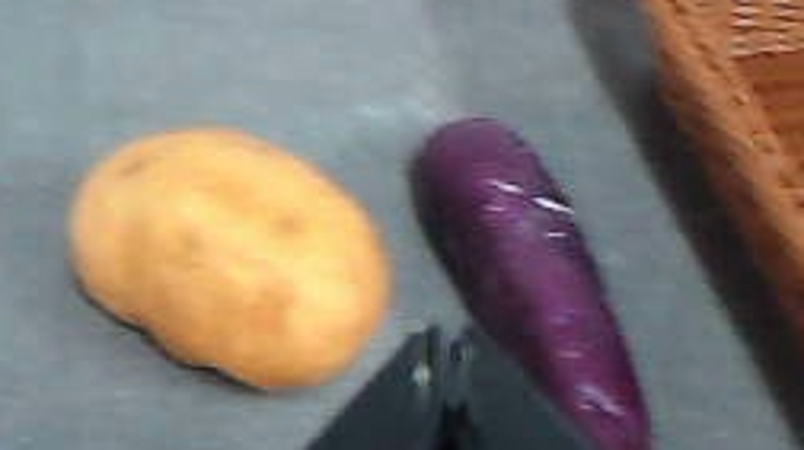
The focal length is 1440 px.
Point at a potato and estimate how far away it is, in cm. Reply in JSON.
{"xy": [212, 237], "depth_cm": 38.0}
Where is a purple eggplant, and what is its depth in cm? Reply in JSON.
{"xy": [496, 209], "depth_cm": 43.8}
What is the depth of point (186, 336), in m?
0.389
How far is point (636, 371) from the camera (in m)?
0.453
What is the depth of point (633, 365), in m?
0.415
